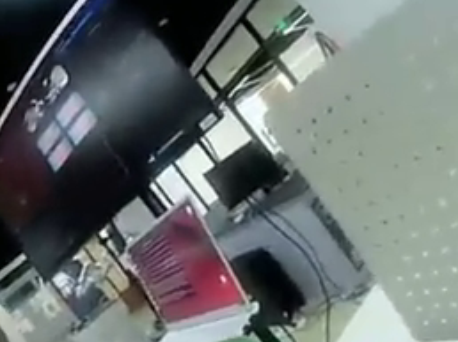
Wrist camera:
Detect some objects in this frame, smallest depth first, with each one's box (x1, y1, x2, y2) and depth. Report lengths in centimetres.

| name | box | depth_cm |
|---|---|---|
| red display board | [128, 202, 247, 326] | 79.2 |
| black office chair | [231, 248, 305, 326] | 264.5 |
| black computer monitor | [204, 142, 286, 209] | 305.0 |

